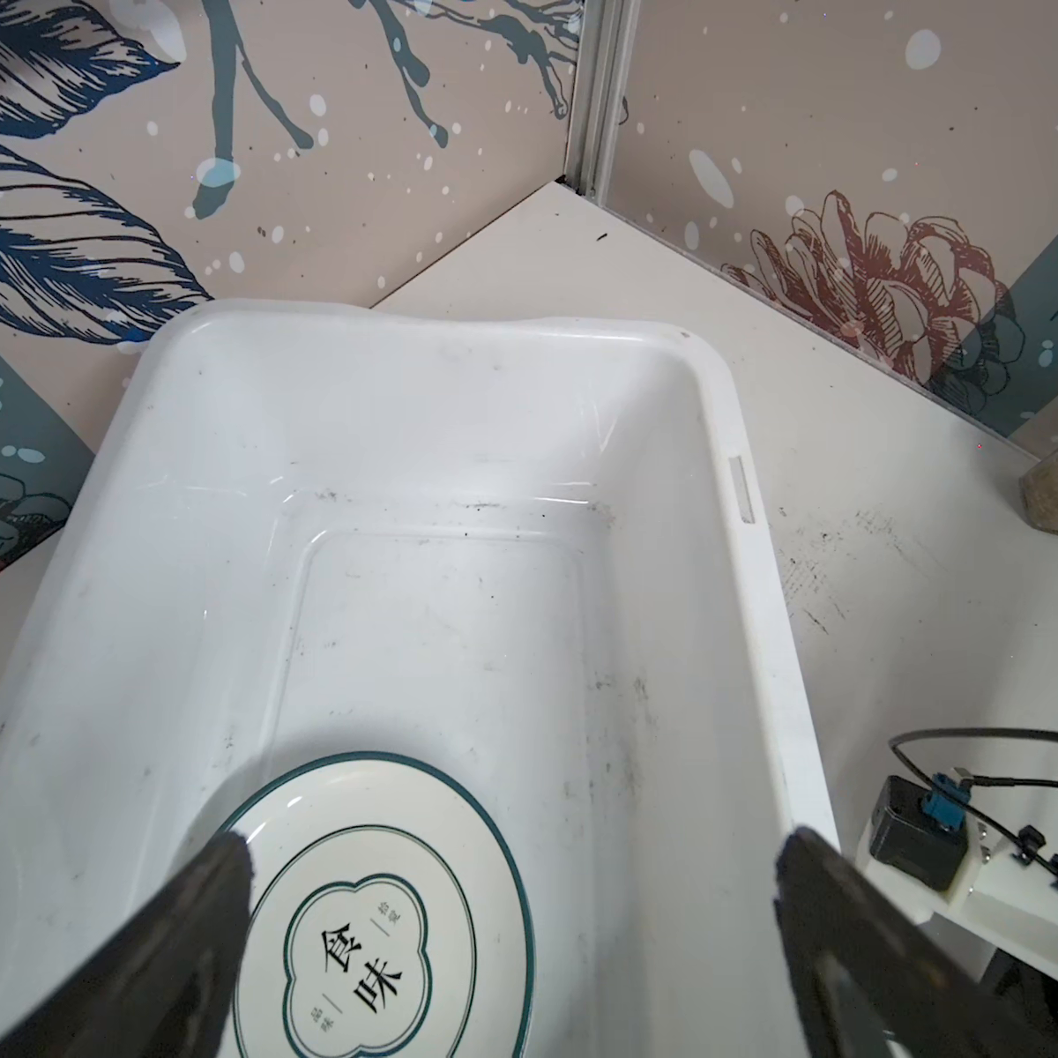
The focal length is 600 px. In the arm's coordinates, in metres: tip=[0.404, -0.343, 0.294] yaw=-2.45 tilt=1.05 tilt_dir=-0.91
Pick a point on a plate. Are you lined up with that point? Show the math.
Plate: pixel (389, 942)
Going straight down, the gripper lands at: (487, 912)
Error right in the picture ≈ -0.049 m
Error up in the picture ≈ -0.011 m
Picture right, in the arm's axes = (cos(yaw), sin(yaw)) = (cos(-2.45), sin(-2.45)) = (-0.770, -0.638)
Picture up, in the arm's axes = (-sin(yaw), cos(yaw)) = (0.638, -0.770)
Move = error right × picture right + error up × picture up = -0.049 × (-0.770, -0.638) + (-0.011) × (0.638, -0.770) = (0.031, 0.040) m
New position = tip + move = (0.404, -0.343) + (0.031, 0.040) = (0.435, -0.303) m
Length of the move = √(0.031² + 0.040²) = 0.051 m
Lined up (within 0.02 m)? 0.051 ≥ 0.02, so no
